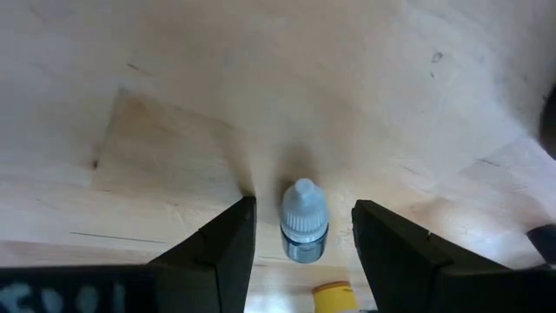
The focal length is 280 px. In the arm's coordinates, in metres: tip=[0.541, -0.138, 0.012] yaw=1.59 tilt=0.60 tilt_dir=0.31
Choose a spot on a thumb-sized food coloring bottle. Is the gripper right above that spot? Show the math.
Thumb-sized food coloring bottle: pixel (303, 228)
Going straight down, the gripper lands at: (306, 208)
Gap right in the picture ≈ -0.003 m
Gap up in the picture ≈ 0.002 m
Picture right, in the arm's axes = (cos(yaw), sin(yaw)) = (cos(1.59), sin(1.59)) = (-0.019, 1.000)
Picture up, in the arm's axes = (-sin(yaw), cos(yaw)) = (-1.000, -0.019)
Move = gap right * picture right + gap up * picture up = -0.003 * (-0.019, 1.000) + 0.002 * (-1.000, -0.019) = (-0.002, -0.003) m
Target = tip + move = (0.541, -0.138) + (-0.002, -0.003) = (0.539, -0.141) m
Distance to move = sqrt((-0.002)^2 + (-0.003)^2) = 0.004 m
Lined up (within 0.02 m)? 0.004 < 0.02, so yes
